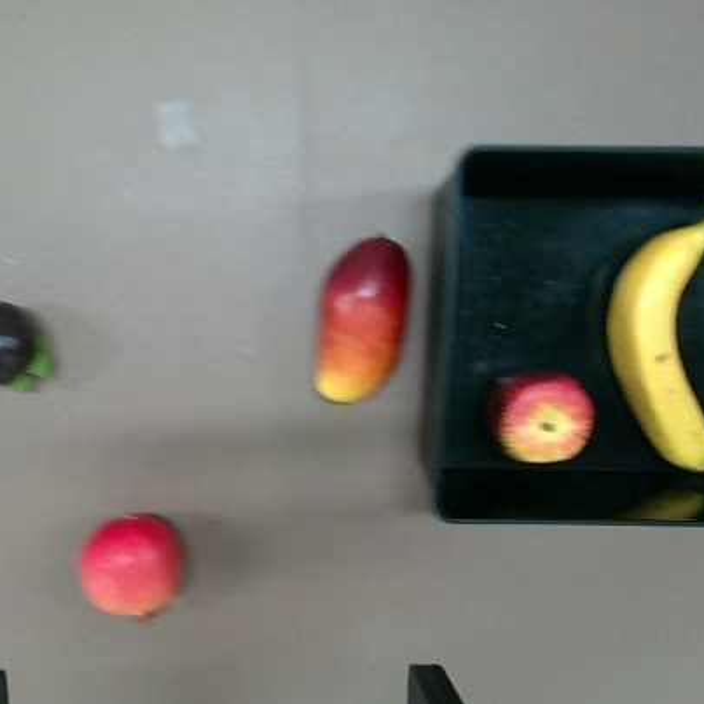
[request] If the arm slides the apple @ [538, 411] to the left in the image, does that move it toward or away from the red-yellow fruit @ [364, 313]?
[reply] toward
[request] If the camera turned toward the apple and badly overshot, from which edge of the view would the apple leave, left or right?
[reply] left
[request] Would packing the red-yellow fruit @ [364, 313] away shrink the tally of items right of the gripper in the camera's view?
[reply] yes
